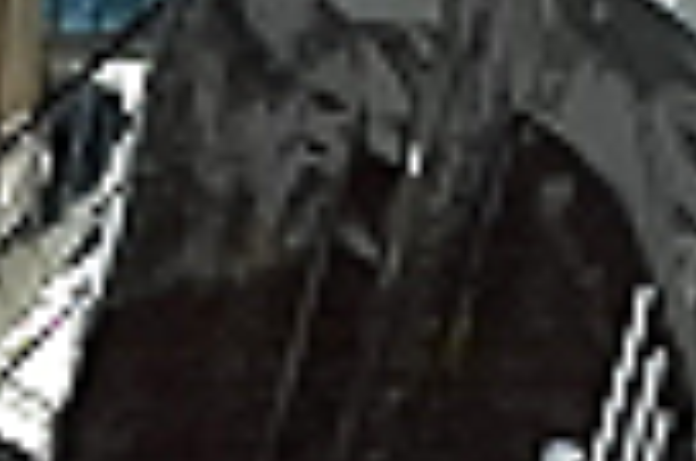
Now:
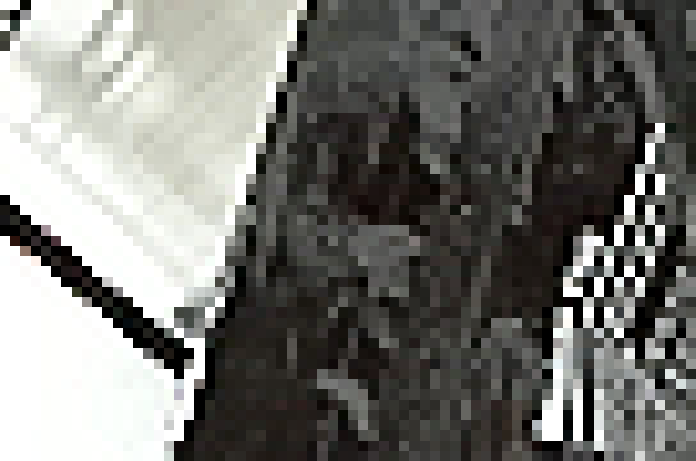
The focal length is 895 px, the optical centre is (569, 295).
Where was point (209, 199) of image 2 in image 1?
hidden
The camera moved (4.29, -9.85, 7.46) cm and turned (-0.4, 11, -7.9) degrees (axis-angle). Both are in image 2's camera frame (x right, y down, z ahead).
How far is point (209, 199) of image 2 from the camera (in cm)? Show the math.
Same point in image 1: hidden, so can't triangulate
Depth by eye ≈ 63.9 cm
